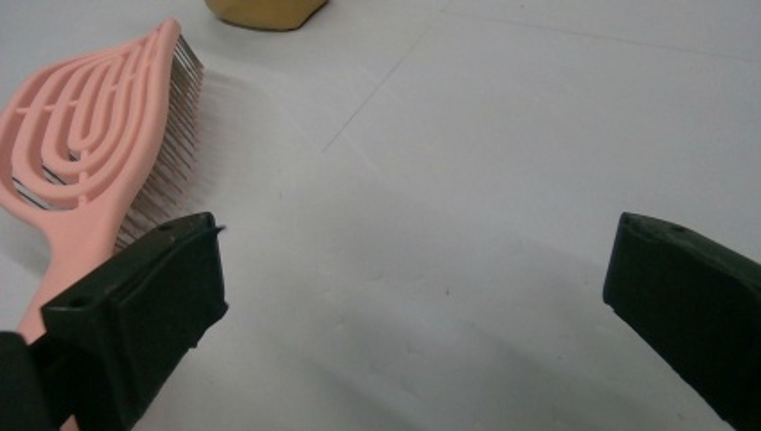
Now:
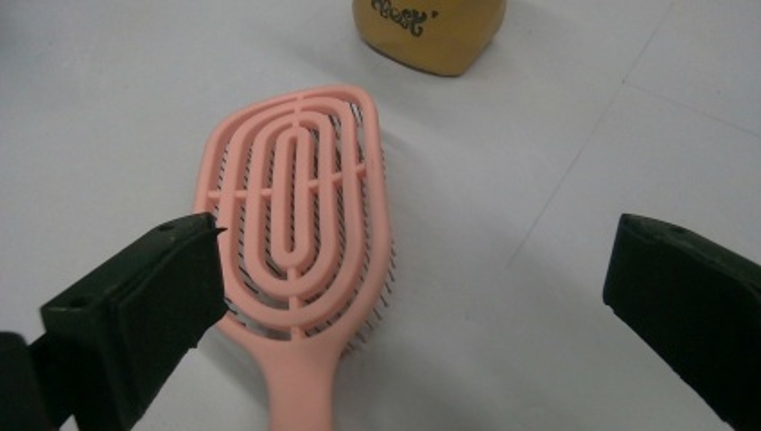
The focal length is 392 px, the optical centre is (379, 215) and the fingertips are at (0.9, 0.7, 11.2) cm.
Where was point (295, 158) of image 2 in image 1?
[103, 78]
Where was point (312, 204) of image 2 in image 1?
[111, 103]
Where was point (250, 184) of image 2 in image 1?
[58, 100]
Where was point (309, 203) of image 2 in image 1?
[106, 102]
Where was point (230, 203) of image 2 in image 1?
[37, 115]
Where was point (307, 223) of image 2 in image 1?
[102, 114]
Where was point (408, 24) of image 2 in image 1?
out of view
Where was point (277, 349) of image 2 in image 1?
[62, 216]
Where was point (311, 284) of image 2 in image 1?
[98, 157]
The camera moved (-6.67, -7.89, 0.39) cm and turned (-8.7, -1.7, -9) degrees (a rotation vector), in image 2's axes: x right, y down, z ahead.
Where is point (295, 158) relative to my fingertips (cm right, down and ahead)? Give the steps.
Match in image 1: (103, 78)
Lens distortion: small
With the camera's turn undone = (103, 78) rotated by (8.7, 1.7, 9) degrees = (131, -34)
Shift in y = -34 − 158 = -192 px
Pixels from centre = -34 − 215 = -249 px
Depth = (focal length × move down − pixels from centre × move ahead) / shift = (392 × (-7.89) − (-249) × 0.39) / (-192) = (-3092.88 − (-97.11)) / (-192) = -2995.77 / (-192) = 15.6 cm
Right of the camera = (x − centre x) × depth / focal length = (295 − 379) × 15.6 / 392 = -3.3 cm
Down from the camera = (y − centre y) × depth / focal length = (158 − 215) × 15.6 / 392 = -2.3 cm
Offset = (right, down, depth) − fingertips = (-3.3, -2.3, 15.6) − (0.9, 0.7, 11.2) = (-4.2, -3.0, 4.4) cm
If I closed now, would that point be between the fingertips? no
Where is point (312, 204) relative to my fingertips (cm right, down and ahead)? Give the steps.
Match in image 1: (111, 103)
Lens distortion: small
With the camera's turn undone = (111, 103) rotated by (8.7, 1.7, 9) degrees = (137, -4)
Shift in y = -4 − 204 = -208 px
Pixels from centre = -4 − 215 = -219 px
Depth = (focal length × move down − pixels from centre × move ahead) / shift = (392 × (-7.89) − (-219) × 0.39) / (-208) = (-3092.88 − (-85.41)) / (-208) = -3007.47 / (-208) = 14.5 cm
Right of the camera = (x − centre x) × depth / focal length = (312 − 379) × 14.5 / 392 = -2.5 cm
Down from the camera = (y − centre y) × depth / focal length = (204 − 215) × 14.5 / 392 = -0.4 cm
Offset = (right, down, depth) − fingertips = (-2.5, -0.4, 14.5) − (0.9, 0.7, 11.2) = (-3.4, -1.1, 3.3) cm
If I closed now, would that point be between the fingertips? no
